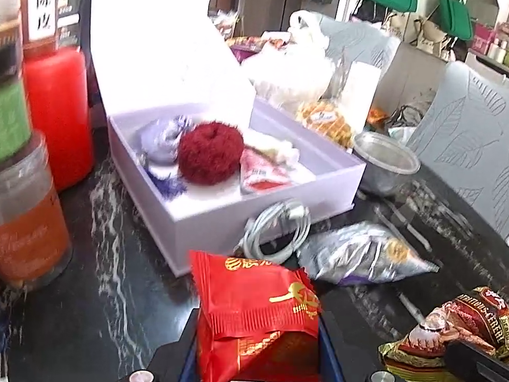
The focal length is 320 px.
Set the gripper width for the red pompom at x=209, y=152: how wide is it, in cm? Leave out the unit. 7.1
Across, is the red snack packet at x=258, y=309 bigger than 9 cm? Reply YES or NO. NO.
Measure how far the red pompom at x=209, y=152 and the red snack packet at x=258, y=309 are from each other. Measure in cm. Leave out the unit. 25.7
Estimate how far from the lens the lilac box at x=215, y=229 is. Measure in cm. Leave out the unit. 25.4
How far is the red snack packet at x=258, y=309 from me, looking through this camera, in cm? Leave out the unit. 9.6
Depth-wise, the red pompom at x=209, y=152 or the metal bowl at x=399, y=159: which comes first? red pompom
